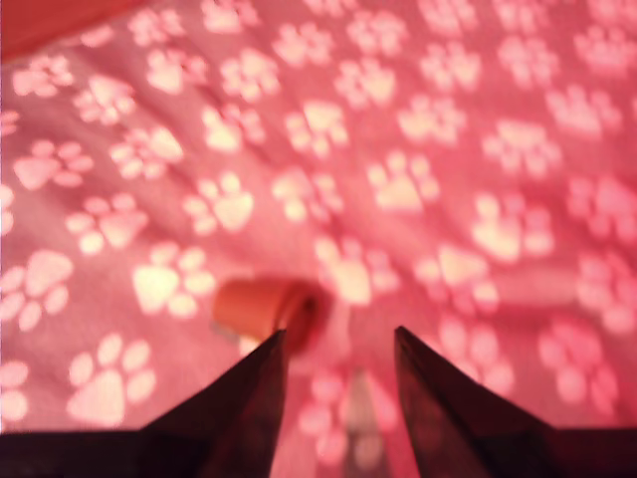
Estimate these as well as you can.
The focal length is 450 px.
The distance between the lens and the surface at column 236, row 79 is 0.242 m.
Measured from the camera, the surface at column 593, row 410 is 0.152 m away.
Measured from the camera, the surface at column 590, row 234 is 0.190 m away.
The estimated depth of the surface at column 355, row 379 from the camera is 0.162 m.
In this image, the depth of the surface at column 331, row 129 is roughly 0.223 m.
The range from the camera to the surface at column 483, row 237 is 0.191 m.
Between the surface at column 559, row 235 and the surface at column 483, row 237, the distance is 0.032 m.
